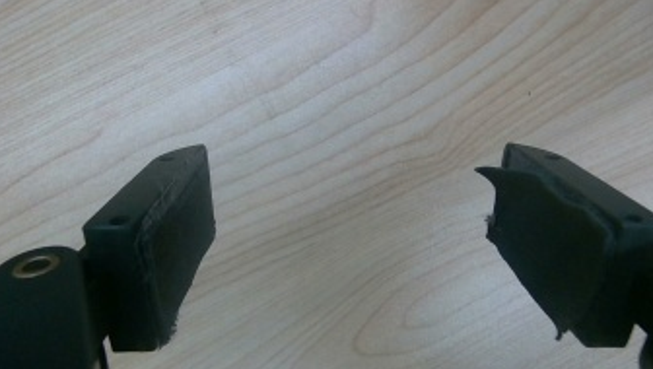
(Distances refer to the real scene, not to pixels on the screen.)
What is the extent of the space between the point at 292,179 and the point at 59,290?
4.56 inches

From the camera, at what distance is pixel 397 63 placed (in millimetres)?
181

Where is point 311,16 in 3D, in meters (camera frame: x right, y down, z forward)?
(-0.006, -0.075, 0.186)

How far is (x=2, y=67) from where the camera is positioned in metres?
0.187

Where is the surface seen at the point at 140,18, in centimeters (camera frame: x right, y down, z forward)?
(-8.4, -7.5, 18.8)

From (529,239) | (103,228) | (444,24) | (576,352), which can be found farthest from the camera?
(444,24)

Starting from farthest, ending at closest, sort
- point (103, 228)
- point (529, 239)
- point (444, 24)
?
point (444, 24), point (529, 239), point (103, 228)

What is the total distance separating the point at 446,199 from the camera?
17.2cm

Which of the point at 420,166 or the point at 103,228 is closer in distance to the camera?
the point at 103,228

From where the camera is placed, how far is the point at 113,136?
0.181 metres

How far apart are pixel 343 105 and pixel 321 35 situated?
3.3 centimetres

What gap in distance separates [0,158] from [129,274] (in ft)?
0.506

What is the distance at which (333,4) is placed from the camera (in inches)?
7.33

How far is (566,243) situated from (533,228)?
0.011 metres

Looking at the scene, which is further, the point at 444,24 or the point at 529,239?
the point at 444,24

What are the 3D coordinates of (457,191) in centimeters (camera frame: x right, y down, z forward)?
(5.4, 0.3, 17.3)

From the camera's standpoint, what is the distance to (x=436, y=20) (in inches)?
7.23

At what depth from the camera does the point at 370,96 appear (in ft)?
0.589

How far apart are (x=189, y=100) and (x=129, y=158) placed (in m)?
0.036

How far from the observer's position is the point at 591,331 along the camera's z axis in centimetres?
7.8

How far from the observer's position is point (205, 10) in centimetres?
18.8

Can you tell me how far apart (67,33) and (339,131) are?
0.432 ft

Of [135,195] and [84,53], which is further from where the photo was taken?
[84,53]
